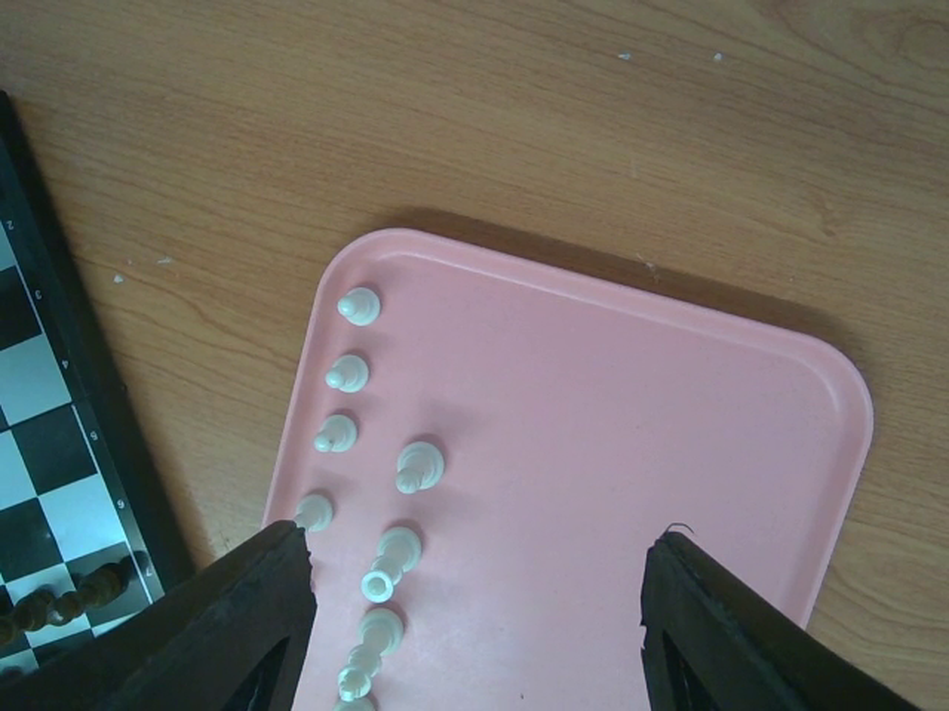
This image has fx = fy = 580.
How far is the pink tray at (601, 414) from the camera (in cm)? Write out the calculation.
Physical size ≈ 22.1 cm
Opposite edges: (281, 451), (818, 582)
Size in the image = √((818 − 281)² + (582 − 451)²) = 553 px
Distance from the camera = focal length × physical size ÷ size in the image = 580 × 22.1 ÷ 553 = 23.2 cm
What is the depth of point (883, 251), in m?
0.223
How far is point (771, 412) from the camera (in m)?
0.229
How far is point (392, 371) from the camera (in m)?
0.245
